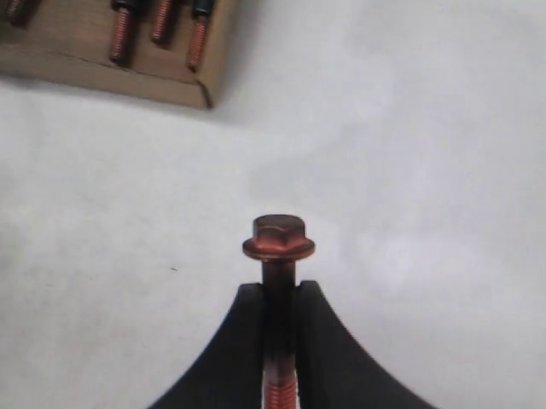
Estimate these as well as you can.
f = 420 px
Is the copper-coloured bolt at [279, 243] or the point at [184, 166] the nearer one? The copper-coloured bolt at [279, 243] is nearer.
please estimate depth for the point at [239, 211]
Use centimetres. Somewhere near 21.3 cm.
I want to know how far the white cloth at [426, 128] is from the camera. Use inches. About 8.7 in from the camera.
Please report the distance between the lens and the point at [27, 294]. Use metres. 0.204 m.
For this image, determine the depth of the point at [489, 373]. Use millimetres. About 230 mm.
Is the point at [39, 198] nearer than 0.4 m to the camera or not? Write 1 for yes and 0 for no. 1
